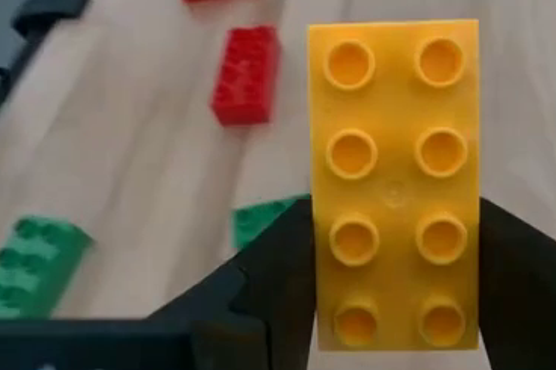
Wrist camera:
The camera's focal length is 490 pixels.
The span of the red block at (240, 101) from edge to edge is 3.4 cm.
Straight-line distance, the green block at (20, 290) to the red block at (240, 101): 14.0 cm.
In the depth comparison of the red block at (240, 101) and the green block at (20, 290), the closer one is the green block.
